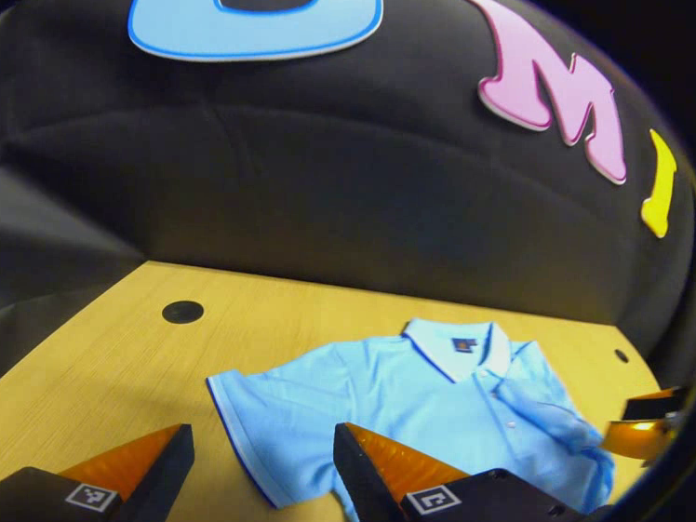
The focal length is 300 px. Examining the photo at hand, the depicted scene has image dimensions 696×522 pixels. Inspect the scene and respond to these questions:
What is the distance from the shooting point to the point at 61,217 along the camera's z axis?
27.9cm

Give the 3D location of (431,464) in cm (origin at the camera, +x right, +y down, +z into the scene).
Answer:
(4.2, 9.1, 9.3)

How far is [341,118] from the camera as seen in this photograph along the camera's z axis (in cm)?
27.9

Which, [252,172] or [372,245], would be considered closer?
[252,172]

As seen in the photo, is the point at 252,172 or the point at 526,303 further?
the point at 526,303

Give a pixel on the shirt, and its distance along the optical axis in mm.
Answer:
(419, 401), 260 mm

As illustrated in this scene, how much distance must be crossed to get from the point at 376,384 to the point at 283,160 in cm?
28.1

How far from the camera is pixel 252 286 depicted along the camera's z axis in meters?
0.384

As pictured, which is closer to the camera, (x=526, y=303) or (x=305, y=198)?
(x=305, y=198)

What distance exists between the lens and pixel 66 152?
23.4cm

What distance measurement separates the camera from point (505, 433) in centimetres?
22.2

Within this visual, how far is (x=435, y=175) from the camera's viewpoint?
1.062 ft

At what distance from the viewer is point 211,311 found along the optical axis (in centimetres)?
31.7

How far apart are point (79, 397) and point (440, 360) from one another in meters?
0.384

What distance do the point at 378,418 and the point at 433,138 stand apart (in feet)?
1.048

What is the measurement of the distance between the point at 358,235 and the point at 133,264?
13.41 inches

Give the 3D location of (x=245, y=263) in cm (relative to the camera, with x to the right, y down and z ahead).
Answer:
(-14.2, 0.3, 40.0)

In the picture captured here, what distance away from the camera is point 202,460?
15.2 centimetres
